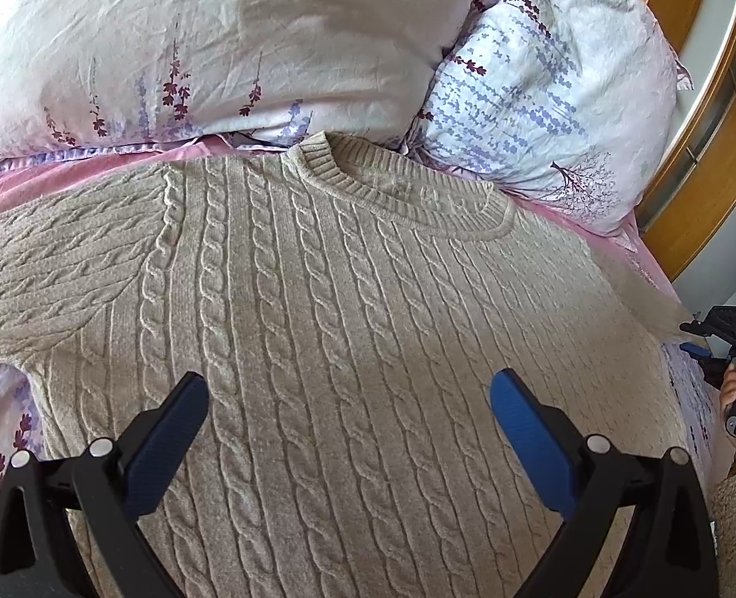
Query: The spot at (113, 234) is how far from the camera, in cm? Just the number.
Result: 15.8
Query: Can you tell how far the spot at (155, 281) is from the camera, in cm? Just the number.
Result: 15.3
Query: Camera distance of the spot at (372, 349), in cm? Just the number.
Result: 17.7
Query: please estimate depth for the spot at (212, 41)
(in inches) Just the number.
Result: 6.1
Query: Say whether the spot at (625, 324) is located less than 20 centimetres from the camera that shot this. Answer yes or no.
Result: no
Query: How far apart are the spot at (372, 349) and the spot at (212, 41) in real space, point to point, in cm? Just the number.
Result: 21.8
